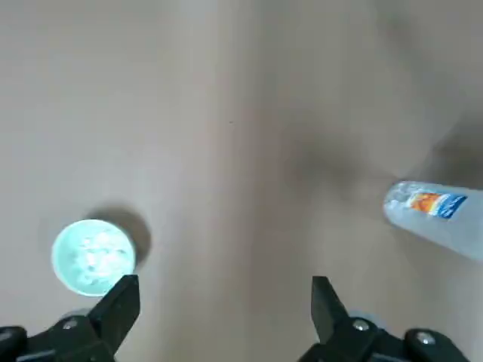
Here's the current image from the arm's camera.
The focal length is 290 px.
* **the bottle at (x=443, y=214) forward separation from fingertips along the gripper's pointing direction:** 0.246 metres
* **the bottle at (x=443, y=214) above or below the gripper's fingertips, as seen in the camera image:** above
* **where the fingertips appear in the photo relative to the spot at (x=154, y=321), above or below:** above
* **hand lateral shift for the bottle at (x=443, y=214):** right: 0.279 metres
